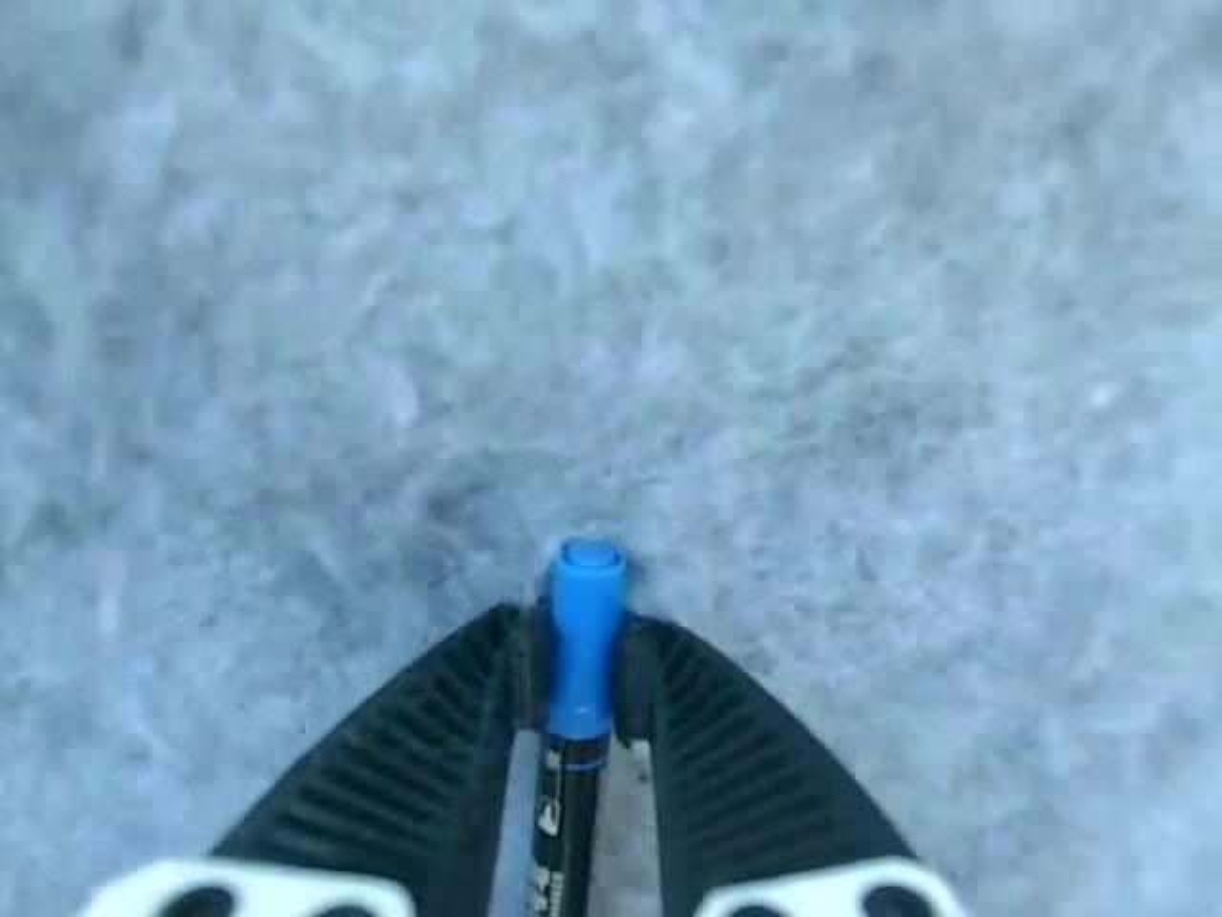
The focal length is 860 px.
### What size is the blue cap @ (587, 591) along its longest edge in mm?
27 mm.

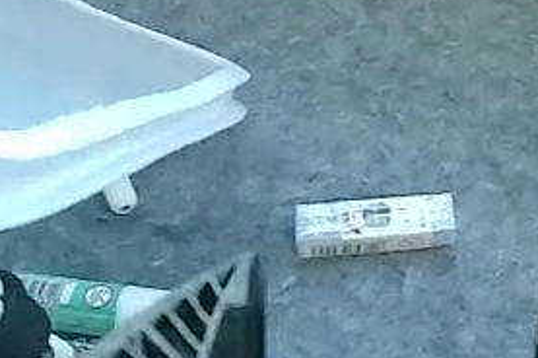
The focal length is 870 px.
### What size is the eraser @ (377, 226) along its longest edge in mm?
60 mm.

